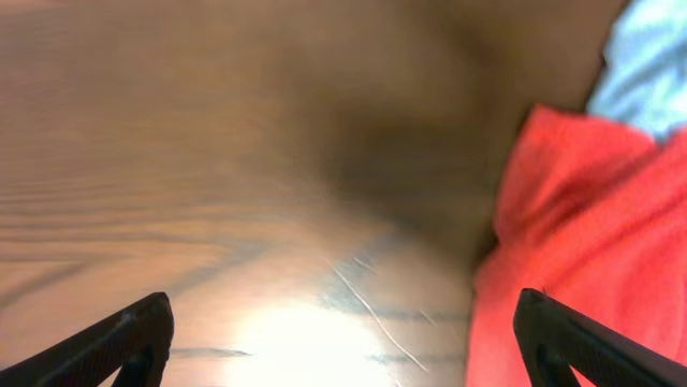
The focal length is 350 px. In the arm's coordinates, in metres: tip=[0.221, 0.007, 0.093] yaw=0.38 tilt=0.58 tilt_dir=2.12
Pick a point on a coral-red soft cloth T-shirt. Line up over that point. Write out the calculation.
Coral-red soft cloth T-shirt: at (590, 219)
Going straight down, the gripper lands at: (360, 280)
Gap right in the image ≈ 0.126 m
Gap up in the image ≈ 0.035 m
Image right, in the arm's axes = (cos(yaw), sin(yaw)) = (cos(0.38), sin(0.38)) = (0.929, 0.371)
Image up, in the arm's axes = (-sin(yaw), cos(yaw)) = (-0.371, 0.929)
Move = gap right · image right + gap up · image up = 0.126 · (0.929, 0.371) + 0.035 · (-0.371, 0.929) = (0.104, 0.079) m
New position = tip + move = (0.221, 0.007) + (0.104, 0.079) = (0.325, 0.086) m
Distance to move = √(0.104² + 0.079²) = 0.131 m
Lined up to begin with (within 0.02 m)? 0.131 ≥ 0.02, so no
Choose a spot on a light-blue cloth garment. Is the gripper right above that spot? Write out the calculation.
Light-blue cloth garment: at (640, 92)
Going straight down, the gripper lands at: (360, 280)
Gap right in the image ≈ 0.157 m
Gap up in the image ≈ 0.105 m
Image right, in the arm's axes = (cos(yaw), sin(yaw)) = (cos(0.38), sin(0.38)) = (0.929, 0.371)
Image up, in the arm's axes = (-sin(yaw), cos(yaw)) = (-0.371, 0.929)
Move = gap right · image right + gap up · image up = 0.157 · (0.929, 0.371) + 0.105 · (-0.371, 0.929) = (0.107, 0.156) m
New position = tip + move = (0.221, 0.007) + (0.107, 0.156) = (0.328, 0.163) m
Distance to move = √(0.107² + 0.156²) = 0.189 m
Lined up (within 0.02 m)? 0.189 ≥ 0.02, so no
